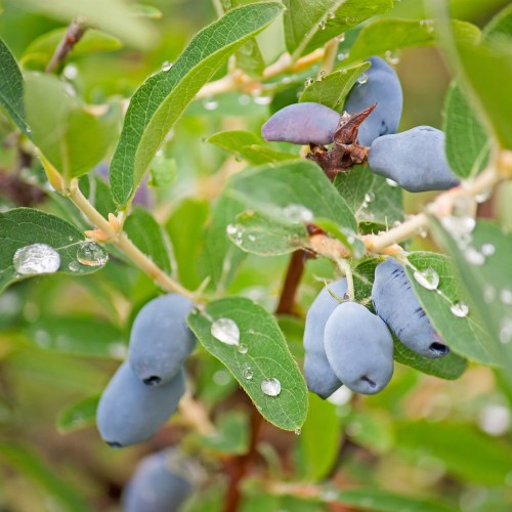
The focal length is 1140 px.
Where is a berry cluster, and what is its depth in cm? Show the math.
Position in the image: (372, 133)
Edge pixels: (282, 109), (456, 176)
Apparent span = √((456 − 282)² + (176 − 109)²) = 186 px
Actual span ≈ 3.3 cm
Distance = focal length × actual span / apparent span = 1140 × 3.3 / 186 = 20.2 cm
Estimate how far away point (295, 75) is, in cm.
25.0
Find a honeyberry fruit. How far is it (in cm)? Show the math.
Position in the image: (315, 341)
Edge pixels: (316, 393), (326, 286)
Apparent span = √((326 − 316)² + (393 − 286)²) = 107 px
Actual span ≈ 1.8 cm
Distance = focal length × actual span / apparent span = 1140 × 1.8 / 107 = 19.2 cm
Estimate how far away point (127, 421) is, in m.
0.219
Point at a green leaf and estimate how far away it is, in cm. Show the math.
Position in the image: (403, 36)
Edge pixels: (352, 45), (476, 27)
Apparent span = √((476 − 352)² + (45 − 27)²) = 125 px
Actual span ≈ 2.5 cm
Distance = focal length × actual span / apparent span = 1140 × 2.5 / 125 = 22.8 cm
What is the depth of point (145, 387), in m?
0.220
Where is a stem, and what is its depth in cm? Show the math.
Position in the image: (126, 245)
Edge pixels: (70, 193), (196, 300)
Apparent span = √((196 − 70)² + (300 − 193)²) = 165 px
Actual span ≈ 3.1 cm
Distance = focal length × actual span / apparent span = 1140 × 3.1 / 165 = 21.4 cm
